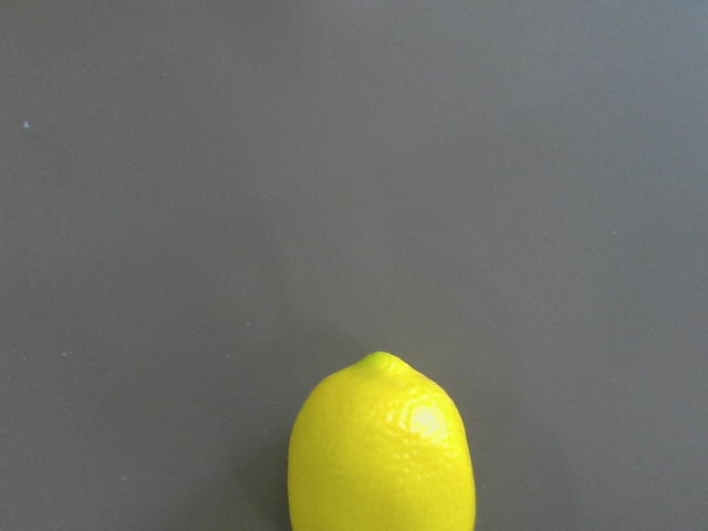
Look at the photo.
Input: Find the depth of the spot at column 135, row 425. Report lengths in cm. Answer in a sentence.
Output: In this image, the depth of the spot at column 135, row 425 is roughly 22.3 centimeters.
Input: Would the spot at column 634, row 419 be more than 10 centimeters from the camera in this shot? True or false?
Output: True
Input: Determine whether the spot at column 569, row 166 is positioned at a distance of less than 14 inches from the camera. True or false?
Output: True
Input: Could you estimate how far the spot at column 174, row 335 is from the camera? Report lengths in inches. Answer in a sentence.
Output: From the viewpoint of this photo, the spot at column 174, row 335 is 9.0 inches away.
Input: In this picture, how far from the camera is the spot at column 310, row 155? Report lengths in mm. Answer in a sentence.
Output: Seen from the camera, the spot at column 310, row 155 lies at a depth of 236 millimeters.
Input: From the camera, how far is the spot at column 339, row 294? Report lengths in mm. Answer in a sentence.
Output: The range from the camera to the spot at column 339, row 294 is 229 millimeters.
